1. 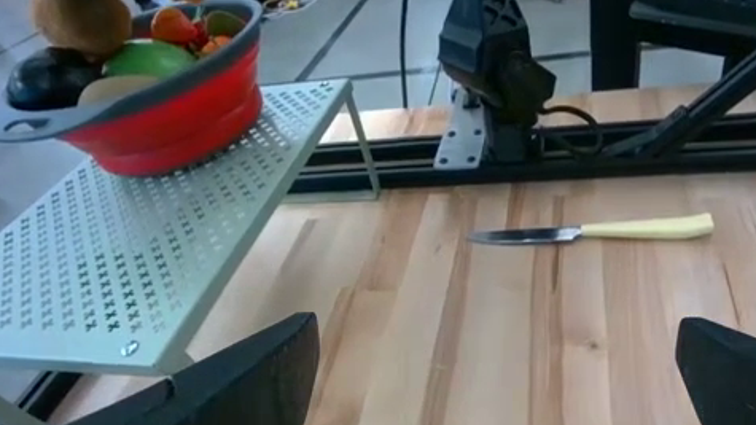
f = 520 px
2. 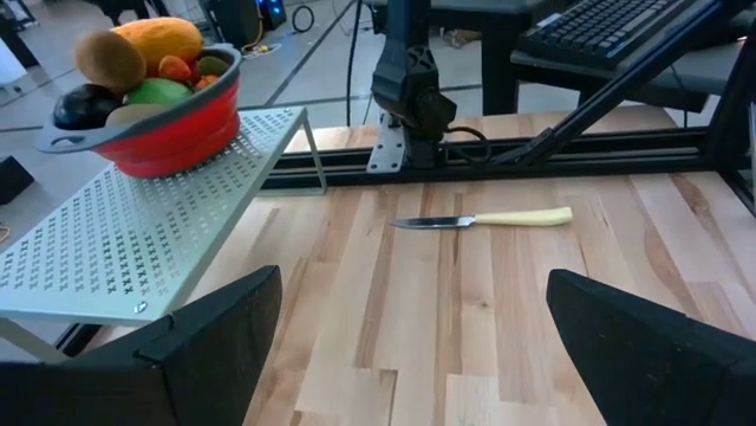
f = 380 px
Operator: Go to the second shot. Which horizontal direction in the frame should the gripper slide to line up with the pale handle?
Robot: Right.
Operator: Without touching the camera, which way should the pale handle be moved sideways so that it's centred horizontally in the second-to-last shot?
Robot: Left.
